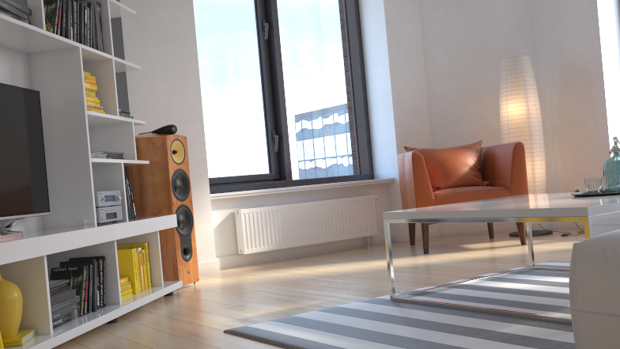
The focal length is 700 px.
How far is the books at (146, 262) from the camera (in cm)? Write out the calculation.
Opposite edges: (138, 242), (143, 289)
Real size ≈ 28.5 cm
Size in pixels = √((143 − 138)² + (289 − 242)²) = 47 px
Depth = focal length × real size / size in pixels = 700 × 28.5 / 47 = 424.5 cm
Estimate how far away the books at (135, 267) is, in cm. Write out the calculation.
Opposite edges: (133, 243), (136, 292)
Real size ≈ 29.4 cm
Size in pixels = √((136 − 133)² + (292 − 243)²) = 49 px
Depth = focal length × real size / size in pixels = 700 × 29.4 / 49 = 420.0 cm
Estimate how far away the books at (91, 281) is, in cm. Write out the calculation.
Opposite edges: (71, 259), (95, 311)
Real size ≈ 28.8 cm
Size in pixels = √((95 − 71)² + (311 − 259)²) = 57 px
Depth = focal length × real size / size in pixels = 700 × 28.8 / 57 = 353.7 cm
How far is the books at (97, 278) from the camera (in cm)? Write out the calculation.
Opposite edges: (96, 256), (97, 307)
Real size ≈ 26.3 cm
Size in pixels = √((97 − 96)² + (307 − 256)²) = 51 px
Depth = focal length × real size / size in pixels = 700 × 26.3 / 51 = 361.0 cm
